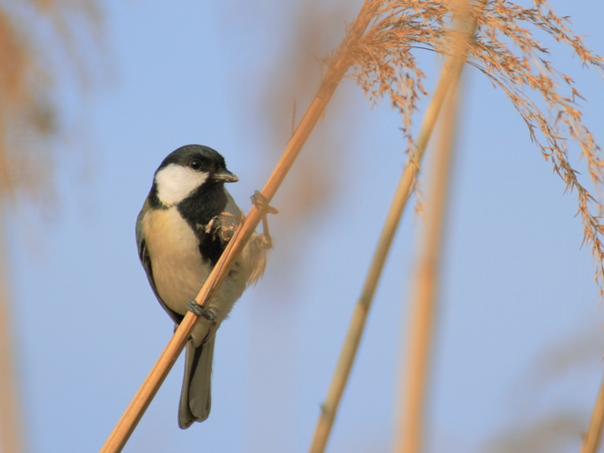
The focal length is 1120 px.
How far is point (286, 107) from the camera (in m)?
0.344
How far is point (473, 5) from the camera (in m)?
0.332
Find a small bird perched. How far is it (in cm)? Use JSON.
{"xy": [194, 254], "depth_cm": 51.6}
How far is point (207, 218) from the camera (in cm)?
51.3
